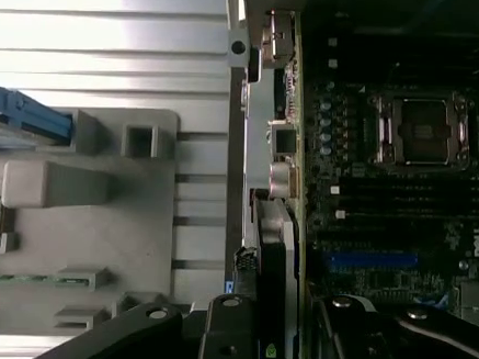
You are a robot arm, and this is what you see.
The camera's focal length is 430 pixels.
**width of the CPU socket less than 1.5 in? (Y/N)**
N

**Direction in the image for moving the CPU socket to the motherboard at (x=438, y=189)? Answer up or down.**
down

